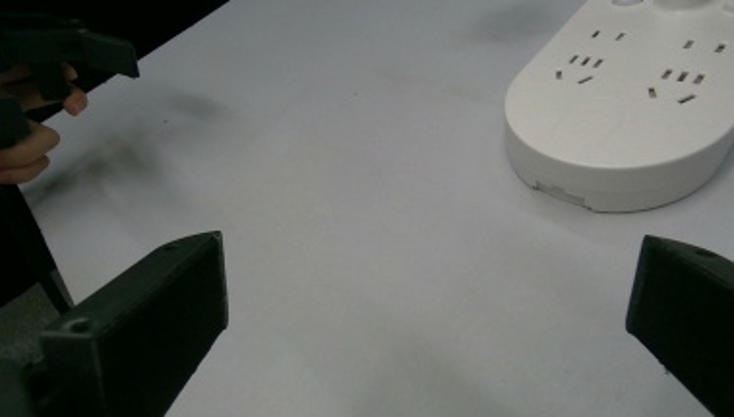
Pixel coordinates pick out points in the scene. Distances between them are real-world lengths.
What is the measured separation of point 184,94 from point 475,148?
1.010 ft

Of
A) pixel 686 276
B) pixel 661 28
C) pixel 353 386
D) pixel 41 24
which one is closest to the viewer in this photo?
pixel 686 276

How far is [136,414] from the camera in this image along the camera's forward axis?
0.207ft

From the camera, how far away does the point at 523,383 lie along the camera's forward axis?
6.06 inches

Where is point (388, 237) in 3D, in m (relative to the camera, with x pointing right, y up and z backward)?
(0.011, -0.015, -0.219)

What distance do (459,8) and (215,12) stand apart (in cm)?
34.4

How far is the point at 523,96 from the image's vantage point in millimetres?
208

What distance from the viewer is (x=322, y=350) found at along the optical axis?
19.2 cm

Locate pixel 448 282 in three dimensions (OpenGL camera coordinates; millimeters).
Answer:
(37, -34, -191)

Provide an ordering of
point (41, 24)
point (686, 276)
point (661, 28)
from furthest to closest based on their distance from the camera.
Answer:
point (41, 24) → point (661, 28) → point (686, 276)

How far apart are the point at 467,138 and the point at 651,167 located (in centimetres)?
10.3

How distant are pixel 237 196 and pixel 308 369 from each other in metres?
0.140

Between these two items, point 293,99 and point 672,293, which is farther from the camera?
point 293,99

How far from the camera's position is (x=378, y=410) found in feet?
0.546

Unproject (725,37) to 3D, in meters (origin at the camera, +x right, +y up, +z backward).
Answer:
(0.164, 0.078, -0.186)

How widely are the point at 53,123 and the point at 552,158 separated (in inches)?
21.32

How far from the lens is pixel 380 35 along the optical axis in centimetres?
35.9

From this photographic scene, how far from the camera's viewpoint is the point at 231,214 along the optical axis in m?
0.276

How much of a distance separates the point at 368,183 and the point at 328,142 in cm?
5.6

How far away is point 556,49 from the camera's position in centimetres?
22.2

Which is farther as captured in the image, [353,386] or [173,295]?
[353,386]

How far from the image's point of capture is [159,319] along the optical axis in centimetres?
6.9

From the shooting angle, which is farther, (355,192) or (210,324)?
(355,192)
